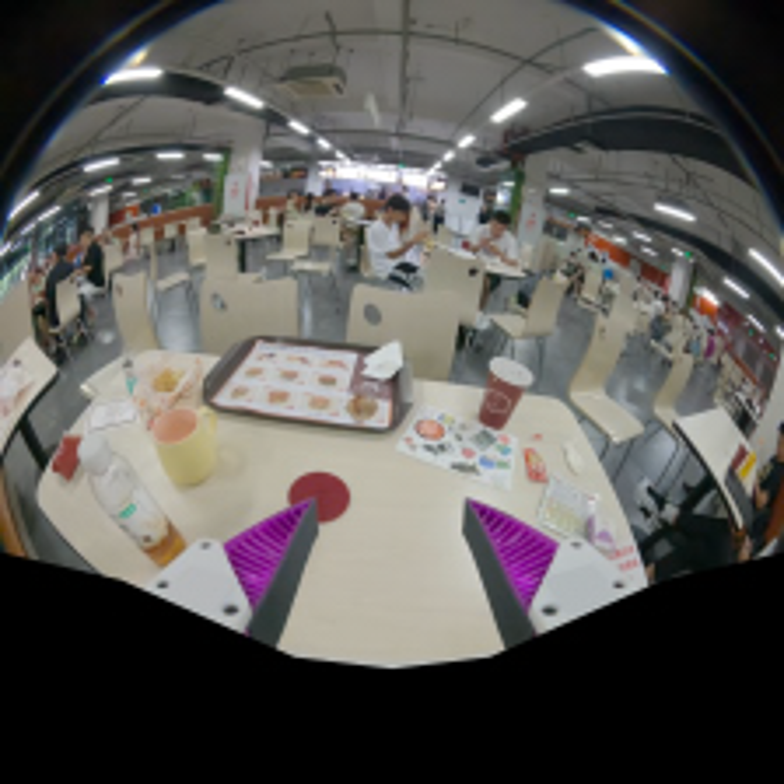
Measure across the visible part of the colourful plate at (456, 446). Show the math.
Physical span ~ 21.0 cm
Edges: (406, 426), (512, 463)
Span in the image = sqrt((512 - 406)**2 + (463 - 426)**2) = 112 px
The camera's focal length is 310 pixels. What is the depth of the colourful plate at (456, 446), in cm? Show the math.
Distance = focal length * physical span / span in the image = 310 * 21.0 / 112 = 58.1 cm
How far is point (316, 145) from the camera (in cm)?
565.6
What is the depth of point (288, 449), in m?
0.481
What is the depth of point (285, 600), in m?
0.083
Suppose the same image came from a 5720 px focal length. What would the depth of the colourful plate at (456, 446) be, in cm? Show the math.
Distance = focal length * physical span / span in the image = 5720 * 21.0 / 112 = 1072.5 cm
